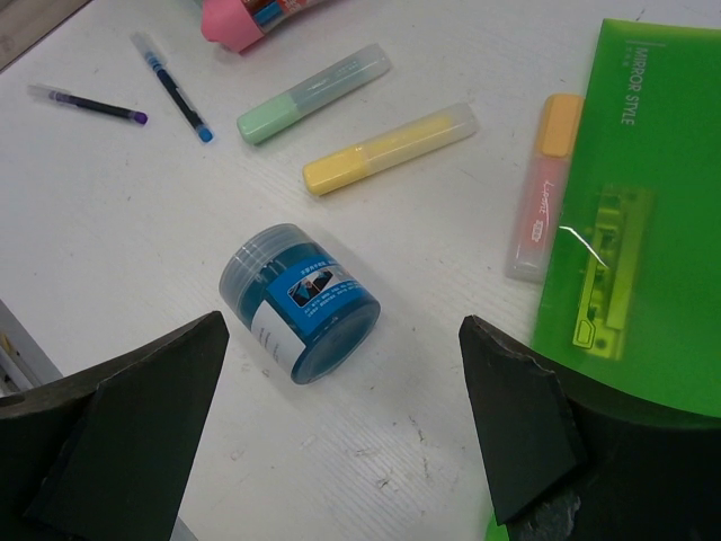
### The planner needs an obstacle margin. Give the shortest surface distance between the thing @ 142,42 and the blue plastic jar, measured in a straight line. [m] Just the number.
0.135

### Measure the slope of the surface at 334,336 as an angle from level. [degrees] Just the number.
88

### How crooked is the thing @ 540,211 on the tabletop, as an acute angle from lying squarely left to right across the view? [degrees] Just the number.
73

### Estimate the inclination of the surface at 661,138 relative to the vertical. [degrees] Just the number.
86

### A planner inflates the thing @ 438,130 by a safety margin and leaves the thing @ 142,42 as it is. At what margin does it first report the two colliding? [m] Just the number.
0.098

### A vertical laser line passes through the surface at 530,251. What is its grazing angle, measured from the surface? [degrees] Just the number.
77

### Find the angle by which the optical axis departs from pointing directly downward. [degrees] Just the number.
21

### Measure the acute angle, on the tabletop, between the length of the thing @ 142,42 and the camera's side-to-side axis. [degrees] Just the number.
53

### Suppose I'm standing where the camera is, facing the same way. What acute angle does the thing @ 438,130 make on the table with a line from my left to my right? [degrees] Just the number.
19

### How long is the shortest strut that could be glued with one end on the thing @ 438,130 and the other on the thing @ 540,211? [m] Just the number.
0.038

